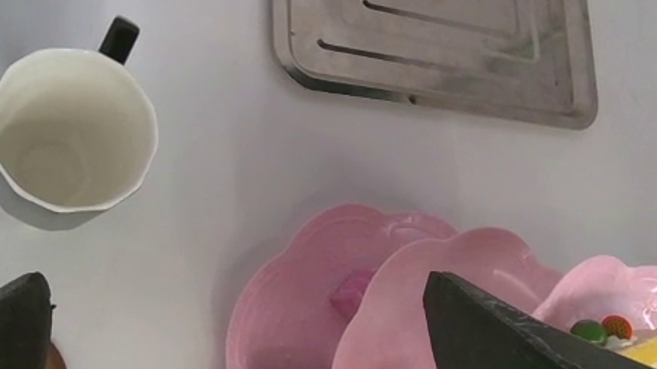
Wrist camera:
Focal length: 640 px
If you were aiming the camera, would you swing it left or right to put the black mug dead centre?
Left.
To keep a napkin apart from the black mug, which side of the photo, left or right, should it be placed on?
Right.
